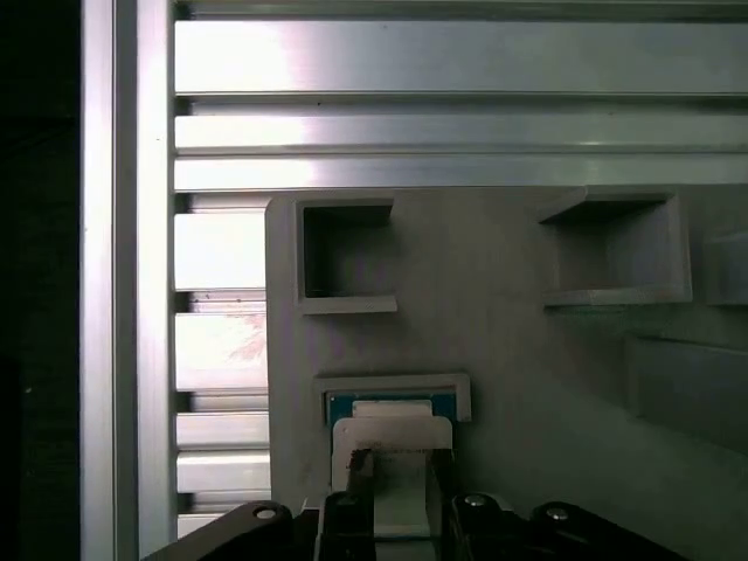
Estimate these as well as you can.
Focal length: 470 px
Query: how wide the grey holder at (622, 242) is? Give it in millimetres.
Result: about 47 millimetres
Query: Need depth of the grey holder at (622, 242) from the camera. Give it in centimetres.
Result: about 17.2 centimetres
